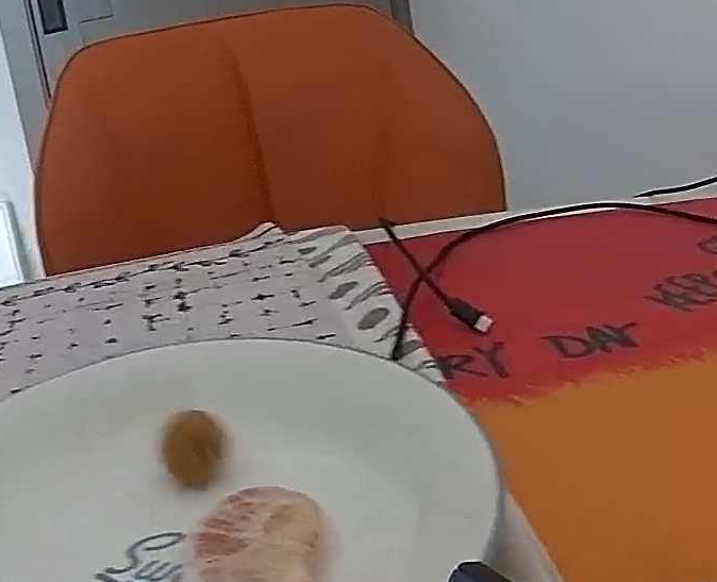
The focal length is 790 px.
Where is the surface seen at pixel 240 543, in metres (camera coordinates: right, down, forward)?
(-0.035, 0.077, 0.233)

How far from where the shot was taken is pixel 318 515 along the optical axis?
9.95 inches

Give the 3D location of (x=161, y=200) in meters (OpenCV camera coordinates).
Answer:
(-0.190, -0.090, 0.756)

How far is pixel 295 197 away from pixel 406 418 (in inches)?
22.99

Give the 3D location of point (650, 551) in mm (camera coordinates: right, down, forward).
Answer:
(106, 87, 255)

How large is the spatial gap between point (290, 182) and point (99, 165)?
0.682 feet

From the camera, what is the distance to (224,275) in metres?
0.495

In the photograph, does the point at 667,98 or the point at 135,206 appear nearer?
the point at 135,206

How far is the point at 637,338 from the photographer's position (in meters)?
0.398

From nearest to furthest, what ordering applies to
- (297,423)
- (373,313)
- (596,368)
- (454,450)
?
(454,450) < (297,423) < (596,368) < (373,313)

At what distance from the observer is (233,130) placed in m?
0.813

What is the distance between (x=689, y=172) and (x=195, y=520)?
84.3 cm

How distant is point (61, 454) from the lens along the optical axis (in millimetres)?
291

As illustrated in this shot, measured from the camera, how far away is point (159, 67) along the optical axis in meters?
0.781

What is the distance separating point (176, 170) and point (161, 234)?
0.069 m

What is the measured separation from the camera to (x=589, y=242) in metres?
0.532

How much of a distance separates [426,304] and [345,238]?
104mm

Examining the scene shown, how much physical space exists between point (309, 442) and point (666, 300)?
0.820 feet

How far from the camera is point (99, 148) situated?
72.3 cm

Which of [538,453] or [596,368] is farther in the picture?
[596,368]

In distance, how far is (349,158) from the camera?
841 millimetres

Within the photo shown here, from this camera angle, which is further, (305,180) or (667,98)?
(667,98)

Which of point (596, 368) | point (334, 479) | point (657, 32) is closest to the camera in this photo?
point (334, 479)
